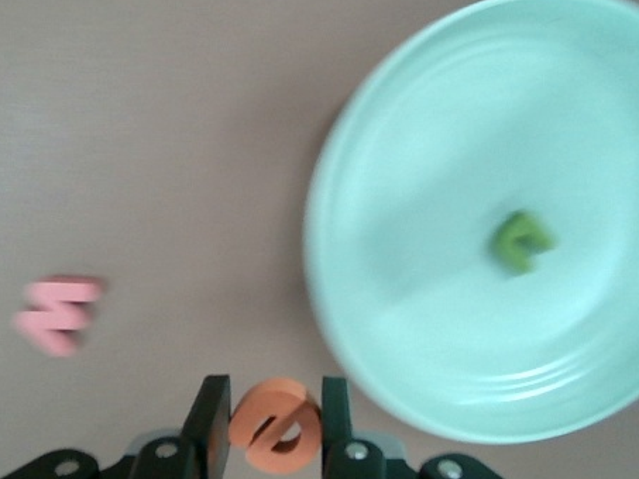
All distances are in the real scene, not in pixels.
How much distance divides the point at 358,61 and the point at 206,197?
0.09 metres

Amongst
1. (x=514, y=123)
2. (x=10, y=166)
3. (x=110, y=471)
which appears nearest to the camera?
(x=110, y=471)

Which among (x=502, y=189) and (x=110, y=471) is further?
(x=502, y=189)

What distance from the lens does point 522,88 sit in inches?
9.36

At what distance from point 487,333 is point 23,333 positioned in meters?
0.21

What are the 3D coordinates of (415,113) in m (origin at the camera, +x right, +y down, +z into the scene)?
(0.041, -0.054, 0.232)

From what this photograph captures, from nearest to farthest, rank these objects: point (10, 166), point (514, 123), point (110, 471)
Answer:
point (110, 471), point (10, 166), point (514, 123)

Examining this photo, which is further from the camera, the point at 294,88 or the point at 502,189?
the point at 502,189

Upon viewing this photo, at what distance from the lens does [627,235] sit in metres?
0.26

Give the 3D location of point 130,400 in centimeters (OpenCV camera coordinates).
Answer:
(-8.6, 7.4, 25.1)

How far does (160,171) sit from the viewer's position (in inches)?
9.00

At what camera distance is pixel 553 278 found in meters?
0.26

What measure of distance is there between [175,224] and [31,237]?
60mm

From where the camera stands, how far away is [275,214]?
24.0 centimetres

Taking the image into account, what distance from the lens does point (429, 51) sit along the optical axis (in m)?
0.22

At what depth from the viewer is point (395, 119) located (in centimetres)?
23.0

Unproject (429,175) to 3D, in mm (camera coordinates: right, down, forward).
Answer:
(49, -29, 241)

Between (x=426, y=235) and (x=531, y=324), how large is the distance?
2.85 inches

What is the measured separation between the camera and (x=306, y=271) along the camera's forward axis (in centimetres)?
24.8

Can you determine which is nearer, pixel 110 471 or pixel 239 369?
pixel 110 471

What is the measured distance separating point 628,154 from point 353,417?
0.18m

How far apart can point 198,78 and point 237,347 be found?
12.1cm

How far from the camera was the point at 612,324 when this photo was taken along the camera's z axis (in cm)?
27.2
